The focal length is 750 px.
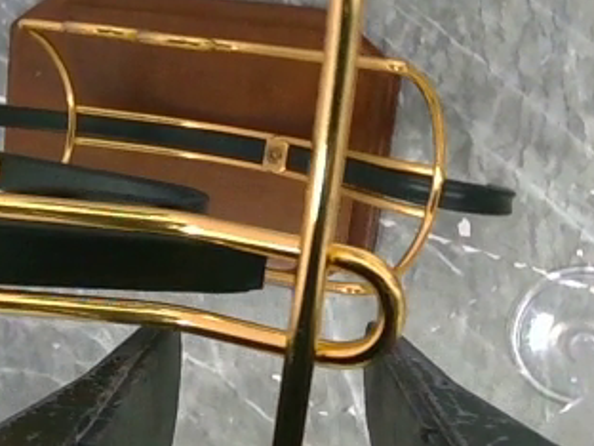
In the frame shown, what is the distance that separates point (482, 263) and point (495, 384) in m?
0.061

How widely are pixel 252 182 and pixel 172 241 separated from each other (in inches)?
10.10

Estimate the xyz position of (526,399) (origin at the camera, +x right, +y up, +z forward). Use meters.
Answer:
(0.113, -0.087, 0.368)

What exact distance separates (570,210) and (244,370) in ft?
0.613

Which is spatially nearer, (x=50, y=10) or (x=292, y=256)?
(x=292, y=256)

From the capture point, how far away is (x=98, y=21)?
1.273 ft

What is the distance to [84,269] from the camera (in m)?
0.116

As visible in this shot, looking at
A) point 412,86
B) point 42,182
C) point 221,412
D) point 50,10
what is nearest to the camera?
point 221,412

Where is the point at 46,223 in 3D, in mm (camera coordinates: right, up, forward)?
(-39, 0, 114)

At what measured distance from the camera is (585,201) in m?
0.345

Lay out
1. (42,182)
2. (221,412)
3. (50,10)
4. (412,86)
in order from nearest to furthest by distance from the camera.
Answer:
1. (221,412)
2. (42,182)
3. (412,86)
4. (50,10)

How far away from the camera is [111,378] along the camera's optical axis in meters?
0.106

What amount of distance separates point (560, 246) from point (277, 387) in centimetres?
16.5

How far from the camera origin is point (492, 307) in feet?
1.198

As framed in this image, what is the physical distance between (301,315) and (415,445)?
0.025 m

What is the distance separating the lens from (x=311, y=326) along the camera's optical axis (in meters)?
0.103

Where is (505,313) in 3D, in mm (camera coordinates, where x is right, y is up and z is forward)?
(101, -44, 364)

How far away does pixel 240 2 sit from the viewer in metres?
0.371

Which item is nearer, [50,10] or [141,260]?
[141,260]

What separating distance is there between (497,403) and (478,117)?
5.56 inches

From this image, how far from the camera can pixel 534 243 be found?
35.5 cm

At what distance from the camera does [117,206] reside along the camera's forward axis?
0.116 meters

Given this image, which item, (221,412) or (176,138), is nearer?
(221,412)
